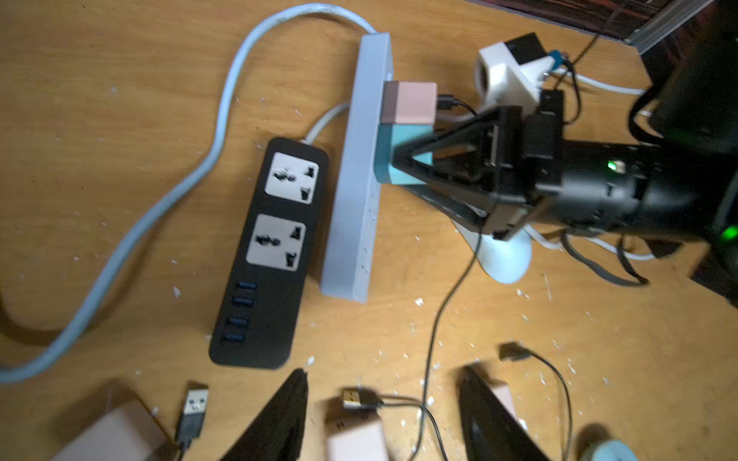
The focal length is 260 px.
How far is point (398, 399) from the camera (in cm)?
21.3
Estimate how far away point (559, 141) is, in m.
0.146
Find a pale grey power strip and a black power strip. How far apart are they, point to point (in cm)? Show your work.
Pale grey power strip: at (349, 250), depth ≈ 18.7 cm
Black power strip: at (257, 317), depth ≈ 16.9 cm
Difference in the image plane ≈ 7.1 cm
Depth difference = 18.7 − 16.9 = 1.8 cm
Total distance = √(difference in the image plane² + depth difference²) = √(7.1² + 1.8²) = 7.3 cm
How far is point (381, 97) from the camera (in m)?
0.217
